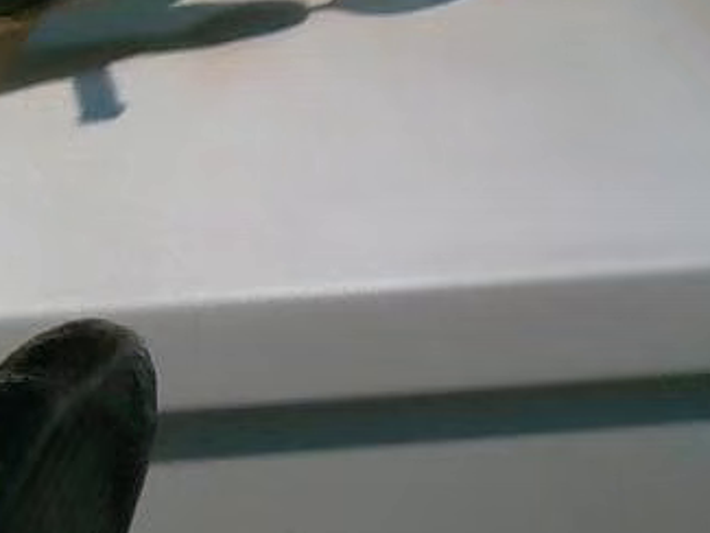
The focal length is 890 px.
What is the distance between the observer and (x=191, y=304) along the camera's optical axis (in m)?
0.201

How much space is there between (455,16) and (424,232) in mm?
131

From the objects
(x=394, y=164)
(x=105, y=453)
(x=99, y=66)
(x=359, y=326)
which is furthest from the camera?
(x=99, y=66)

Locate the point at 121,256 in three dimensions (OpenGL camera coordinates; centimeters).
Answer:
(-5.7, 0.2, -21.6)

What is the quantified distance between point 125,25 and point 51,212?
0.121m

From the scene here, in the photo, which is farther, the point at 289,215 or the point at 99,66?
the point at 99,66

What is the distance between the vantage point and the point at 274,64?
0.967ft

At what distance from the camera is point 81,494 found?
0.261 ft

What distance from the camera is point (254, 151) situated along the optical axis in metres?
0.251

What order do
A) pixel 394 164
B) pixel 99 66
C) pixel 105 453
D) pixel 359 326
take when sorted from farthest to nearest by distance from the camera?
pixel 99 66 → pixel 394 164 → pixel 359 326 → pixel 105 453

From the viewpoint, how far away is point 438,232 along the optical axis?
0.214 m

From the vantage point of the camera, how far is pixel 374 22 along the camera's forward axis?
317 millimetres

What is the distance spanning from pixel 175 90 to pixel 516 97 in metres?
0.108

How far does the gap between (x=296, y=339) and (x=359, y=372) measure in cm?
1.8

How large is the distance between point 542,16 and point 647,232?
0.130 m

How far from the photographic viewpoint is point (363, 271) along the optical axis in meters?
0.204

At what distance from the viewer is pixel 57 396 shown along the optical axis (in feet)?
0.254

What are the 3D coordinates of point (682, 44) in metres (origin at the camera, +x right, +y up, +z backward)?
(0.107, 0.072, -0.287)

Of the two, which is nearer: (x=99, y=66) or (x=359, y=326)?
(x=359, y=326)

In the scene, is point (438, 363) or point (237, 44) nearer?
point (438, 363)

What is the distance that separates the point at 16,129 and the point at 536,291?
0.167 meters

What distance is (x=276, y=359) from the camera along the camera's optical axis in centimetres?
20.9

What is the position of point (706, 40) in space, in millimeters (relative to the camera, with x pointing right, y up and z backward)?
(115, 74, -288)
